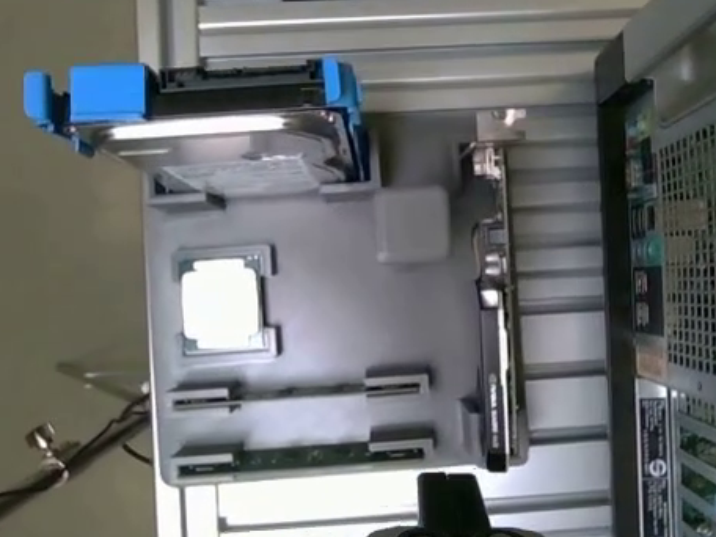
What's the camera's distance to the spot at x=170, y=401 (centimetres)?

34.8

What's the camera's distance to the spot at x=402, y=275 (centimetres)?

36.6

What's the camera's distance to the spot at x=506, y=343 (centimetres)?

28.7

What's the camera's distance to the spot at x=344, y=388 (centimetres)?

35.8

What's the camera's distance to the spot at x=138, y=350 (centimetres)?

123.7

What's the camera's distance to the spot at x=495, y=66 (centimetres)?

37.5

